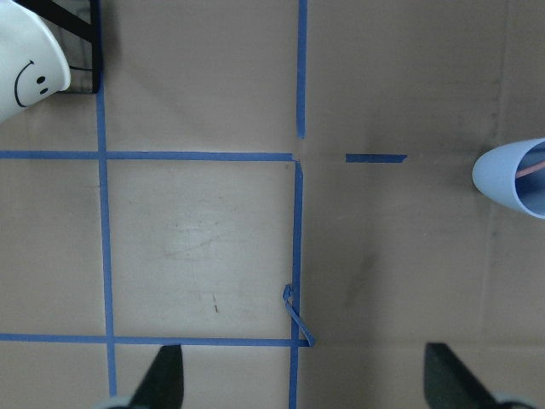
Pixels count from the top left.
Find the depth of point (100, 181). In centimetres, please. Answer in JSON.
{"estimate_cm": 48.6}
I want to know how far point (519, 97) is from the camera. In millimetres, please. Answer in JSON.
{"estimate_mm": 465}
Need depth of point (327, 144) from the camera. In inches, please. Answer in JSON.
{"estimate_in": 18.8}
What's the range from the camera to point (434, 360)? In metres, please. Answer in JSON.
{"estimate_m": 0.136}
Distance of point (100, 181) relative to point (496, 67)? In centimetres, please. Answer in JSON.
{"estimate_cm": 49.3}
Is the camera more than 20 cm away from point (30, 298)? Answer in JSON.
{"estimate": true}
